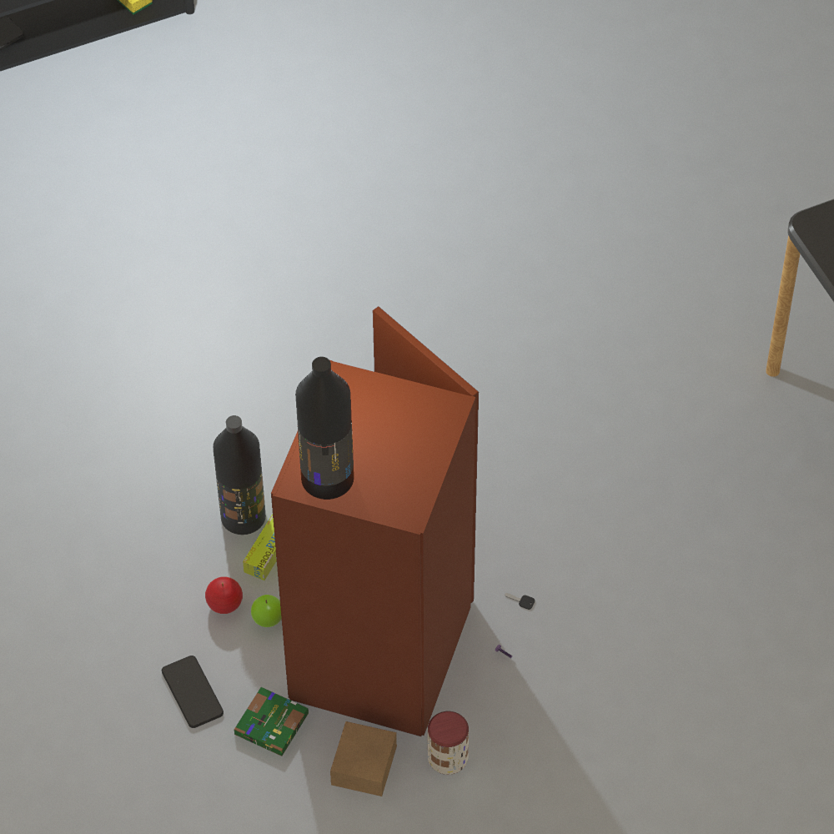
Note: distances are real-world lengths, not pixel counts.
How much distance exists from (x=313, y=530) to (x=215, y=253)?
1.272m

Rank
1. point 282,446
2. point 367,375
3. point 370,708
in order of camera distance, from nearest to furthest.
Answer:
1. point 367,375
2. point 370,708
3. point 282,446

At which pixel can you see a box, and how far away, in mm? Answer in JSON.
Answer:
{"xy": [271, 721], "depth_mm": 4913}

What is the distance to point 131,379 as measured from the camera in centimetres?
540.6

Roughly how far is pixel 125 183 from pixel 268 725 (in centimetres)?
137.9

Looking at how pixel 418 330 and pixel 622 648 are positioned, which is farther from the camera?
pixel 418 330

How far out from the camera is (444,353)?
17.853 ft

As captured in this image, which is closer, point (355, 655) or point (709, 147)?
point (355, 655)

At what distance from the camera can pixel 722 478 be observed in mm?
5256

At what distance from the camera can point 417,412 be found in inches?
178.11

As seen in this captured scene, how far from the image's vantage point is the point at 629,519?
17.055 feet

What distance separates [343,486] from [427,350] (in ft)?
1.089

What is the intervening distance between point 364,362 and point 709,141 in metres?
0.949

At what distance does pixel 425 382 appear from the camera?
4.657 metres

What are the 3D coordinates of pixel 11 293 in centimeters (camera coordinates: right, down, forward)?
(-83.9, -25.5, 553.8)

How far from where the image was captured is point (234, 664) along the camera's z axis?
197.24 inches

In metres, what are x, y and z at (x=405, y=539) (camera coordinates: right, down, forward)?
(-0.019, 0.201, 4.402)

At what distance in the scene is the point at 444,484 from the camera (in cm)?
446.2

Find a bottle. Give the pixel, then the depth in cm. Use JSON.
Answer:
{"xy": [324, 432], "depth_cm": 426.7}
